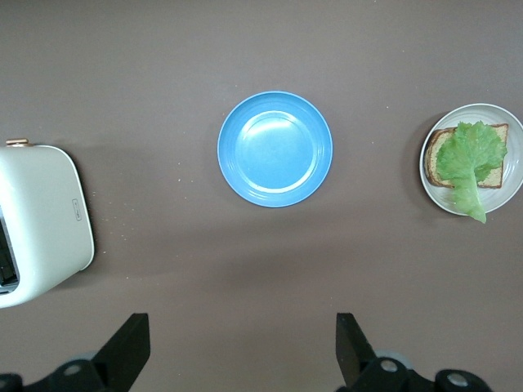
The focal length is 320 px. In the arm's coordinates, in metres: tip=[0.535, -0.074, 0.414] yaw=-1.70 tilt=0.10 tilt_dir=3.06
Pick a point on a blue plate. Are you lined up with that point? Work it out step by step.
Blue plate: pixel (274, 140)
Going straight down, the gripper lands at: (257, 192)
Gap right in the picture: about 0.033 m
Gap up in the picture: about 0.090 m
Picture right, in the arm's axes = (cos(yaw), sin(yaw)) = (cos(-1.70), sin(-1.70)) = (-0.129, -0.992)
Picture up, in the arm's axes = (-sin(yaw), cos(yaw)) = (0.992, -0.129)
Move = gap right * picture right + gap up * picture up = 0.033 * (-0.129, -0.992) + 0.090 * (0.992, -0.129) = (0.085, -0.044) m
Target = tip + move = (0.535, -0.074) + (0.085, -0.044) = (0.620, -0.118) m
Length of the move = sqrt(0.085^2 + (-0.044)^2) = 0.096 m
Lined up (within 0.02 m)? 0.096 >= 0.02, so no
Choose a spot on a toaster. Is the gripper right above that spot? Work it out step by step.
Toaster: pixel (46, 234)
Going straight down, the gripper lands at: (257, 192)
Gap right in the picture: about -0.303 m
Gap up in the picture: about -0.036 m
Picture right, in the arm's axes = (cos(yaw), sin(yaw)) = (cos(-1.70), sin(-1.70)) = (-0.129, -0.992)
Picture up, in the arm's axes = (-sin(yaw), cos(yaw)) = (0.992, -0.129)
Move = gap right * picture right + gap up * picture up = -0.303 * (-0.129, -0.992) + (-0.036) * (0.992, -0.129) = (0.003, 0.305) m
Target = tip + move = (0.535, -0.074) + (0.003, 0.305) = (0.538, 0.231) m
Length of the move = sqrt(0.003^2 + 0.305^2) = 0.305 m
Lined up (within 0.02 m)? 0.305 >= 0.02, so no
